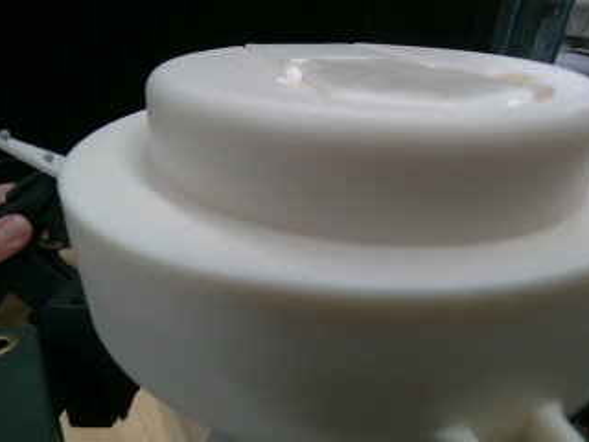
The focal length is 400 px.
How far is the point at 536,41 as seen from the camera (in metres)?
1.639

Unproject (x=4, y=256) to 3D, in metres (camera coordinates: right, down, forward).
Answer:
(-0.179, 0.022, 0.244)

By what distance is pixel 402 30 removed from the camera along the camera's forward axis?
1378mm

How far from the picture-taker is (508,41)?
1413 millimetres

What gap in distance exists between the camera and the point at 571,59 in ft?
9.376

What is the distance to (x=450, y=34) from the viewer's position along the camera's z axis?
1295 mm

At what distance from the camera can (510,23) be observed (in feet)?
4.419

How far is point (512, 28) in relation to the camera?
139.0 cm

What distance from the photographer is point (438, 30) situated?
1311mm

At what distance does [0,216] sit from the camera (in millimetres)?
249
